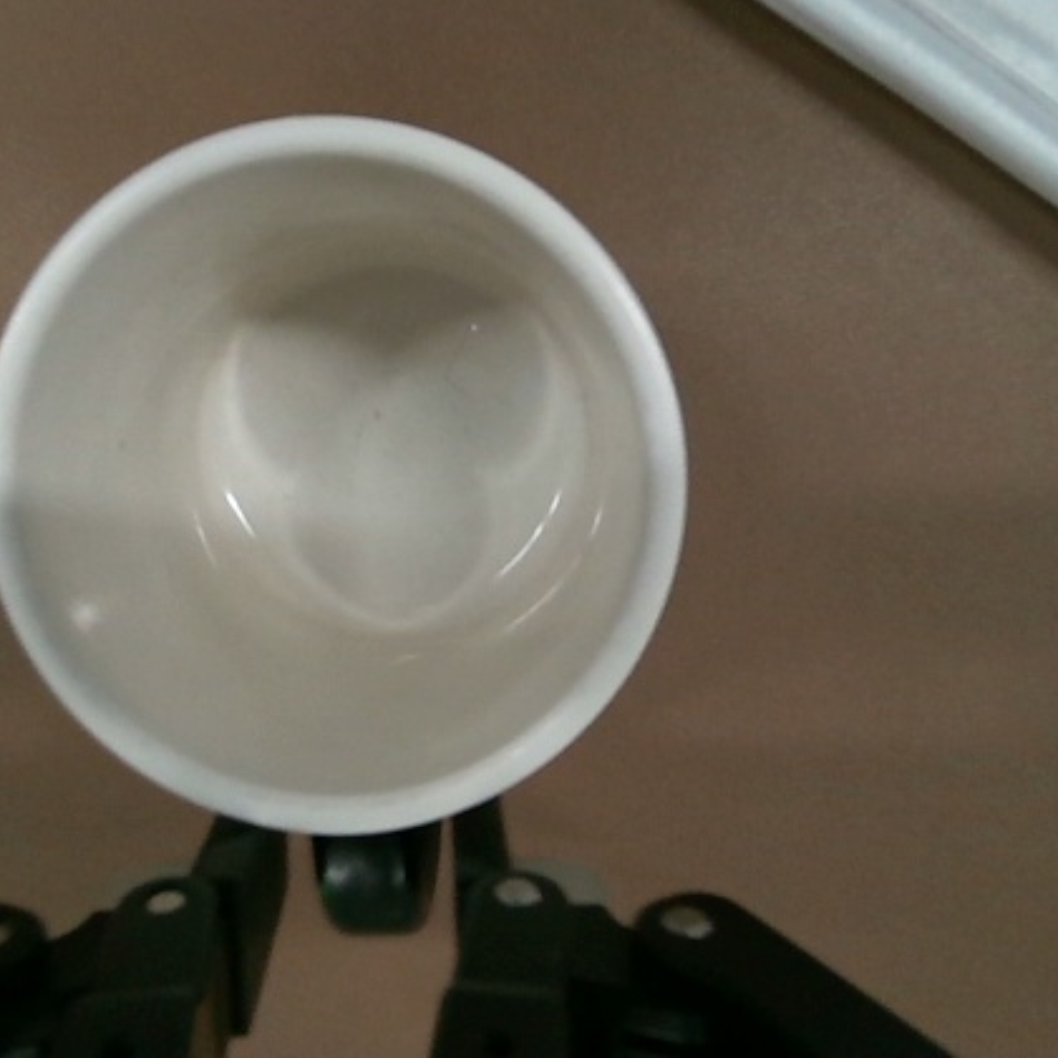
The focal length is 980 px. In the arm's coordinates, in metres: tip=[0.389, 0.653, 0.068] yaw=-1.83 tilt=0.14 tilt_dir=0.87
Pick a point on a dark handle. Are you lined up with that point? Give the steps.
Dark handle: pixel (374, 877)
Going straight down, the gripper lands at: (365, 812)
Gap right in the picture: about 0.006 m
Gap up in the picture: about 0.000 m
Picture right, in the arm's axes = (cos(yaw), sin(yaw)) = (cos(-1.83), sin(-1.83)) = (-0.256, -0.967)
Picture up, in the arm's axes = (-sin(yaw), cos(yaw)) = (0.967, -0.256)
Move = gap right * picture right + gap up * picture up = 0.006 * (-0.256, -0.967) + 0.000 * (0.967, -0.256) = (-0.002, -0.006) m
Goal = tip + move = (0.389, 0.653) + (-0.002, -0.006) = (0.387, 0.647) m
Distance to move = sqrt((-0.002)^2 + (-0.006)^2) = 0.006 m
Lined up (within 0.02 m)? 0.006 < 0.02, so yes
